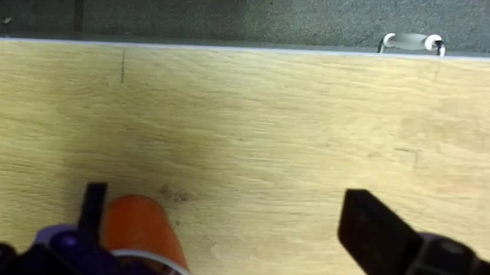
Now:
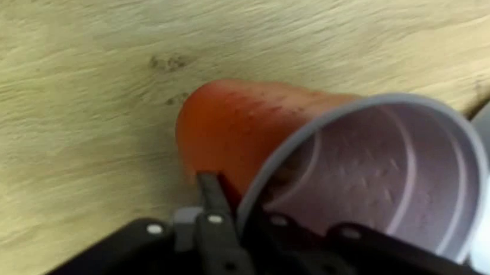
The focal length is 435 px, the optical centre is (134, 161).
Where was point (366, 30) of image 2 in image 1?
[324, 225]
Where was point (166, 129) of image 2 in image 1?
hidden
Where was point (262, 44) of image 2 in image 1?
[250, 207]
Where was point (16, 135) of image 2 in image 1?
[20, 204]
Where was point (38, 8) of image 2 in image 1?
[88, 114]
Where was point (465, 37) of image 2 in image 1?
hidden
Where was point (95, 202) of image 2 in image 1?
out of view
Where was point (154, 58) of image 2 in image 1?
[165, 187]
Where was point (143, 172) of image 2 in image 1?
hidden
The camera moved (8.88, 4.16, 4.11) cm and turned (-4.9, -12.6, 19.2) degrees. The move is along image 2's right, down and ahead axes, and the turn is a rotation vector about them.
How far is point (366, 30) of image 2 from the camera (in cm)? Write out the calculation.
Same point in image 1: (324, 225)
Lens distortion: small
Corrected for the turn = (324, 225) rotated by (4.9, 12.6, -19.2) degrees = (456, 102)
Disparity in x = 456 - 366 = 90 px
Pixels from centre = 456 - 134 = 322 px
Depth = (focal length * move right - pixels from centre * move ahead) / disparity = (435 * 8.88 - 322 * 4.11) / 90 = (3862.8 - 1323.42) / 90 = 2539.38 / 90 = 28.2 cm
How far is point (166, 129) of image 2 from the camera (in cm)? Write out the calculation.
Same point in image 1: hidden, so can't triangulate
Estimated depth ~ 32.6 cm
